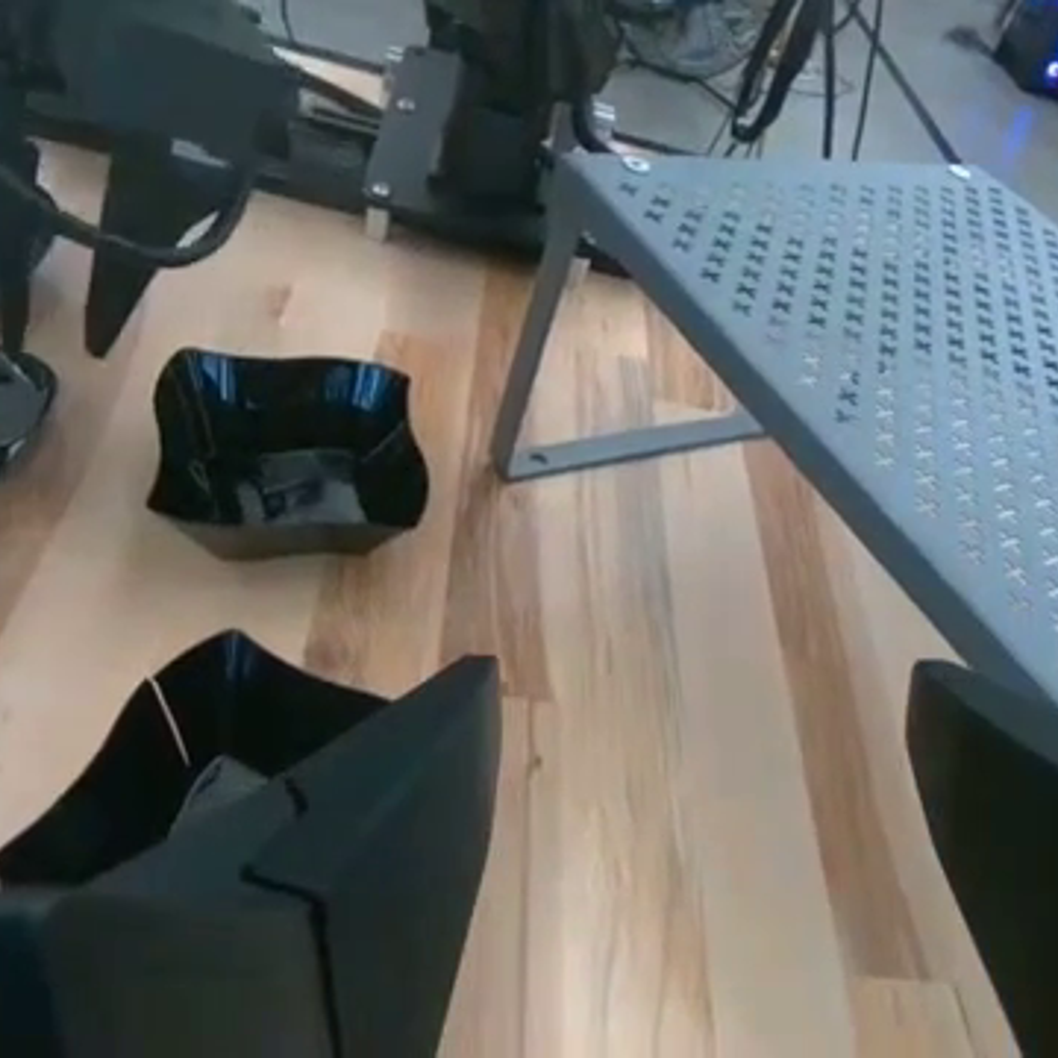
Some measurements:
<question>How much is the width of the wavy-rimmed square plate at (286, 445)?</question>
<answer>8.9 centimeters</answer>
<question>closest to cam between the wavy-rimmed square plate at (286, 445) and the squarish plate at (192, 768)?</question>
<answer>The squarish plate</answer>
